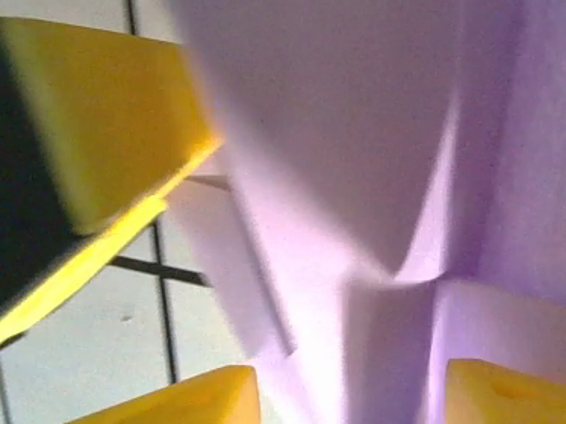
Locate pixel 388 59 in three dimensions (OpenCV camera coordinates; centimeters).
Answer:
(2.1, -3.1, 11.9)

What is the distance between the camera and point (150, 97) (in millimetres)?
103

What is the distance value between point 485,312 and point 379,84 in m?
0.05

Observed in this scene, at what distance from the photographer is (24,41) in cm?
9.1

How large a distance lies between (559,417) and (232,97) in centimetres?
10.1

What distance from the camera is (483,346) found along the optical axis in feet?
0.40

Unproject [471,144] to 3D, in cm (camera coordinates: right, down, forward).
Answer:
(3.7, -1.3, 11.4)

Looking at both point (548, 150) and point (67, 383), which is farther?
point (67, 383)

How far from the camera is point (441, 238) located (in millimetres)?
123

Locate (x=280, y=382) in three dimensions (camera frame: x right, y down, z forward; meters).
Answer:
(0.000, 0.045, 0.161)

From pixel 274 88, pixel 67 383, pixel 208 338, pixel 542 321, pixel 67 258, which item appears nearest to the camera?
pixel 67 258

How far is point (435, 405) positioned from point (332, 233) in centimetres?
4.5

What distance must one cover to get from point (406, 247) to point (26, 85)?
0.259 ft

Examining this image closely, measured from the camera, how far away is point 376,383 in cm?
14.3

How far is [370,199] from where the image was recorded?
0.13m

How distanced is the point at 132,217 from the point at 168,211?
0.212ft

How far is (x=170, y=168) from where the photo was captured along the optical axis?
10.3 cm

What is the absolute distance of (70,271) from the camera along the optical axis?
0.340ft

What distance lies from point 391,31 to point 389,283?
0.179 ft

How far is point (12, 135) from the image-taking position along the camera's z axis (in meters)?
0.09

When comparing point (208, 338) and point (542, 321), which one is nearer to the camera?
point (542, 321)

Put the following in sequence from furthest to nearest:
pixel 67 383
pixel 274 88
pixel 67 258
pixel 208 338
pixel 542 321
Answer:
1. pixel 67 383
2. pixel 208 338
3. pixel 274 88
4. pixel 542 321
5. pixel 67 258
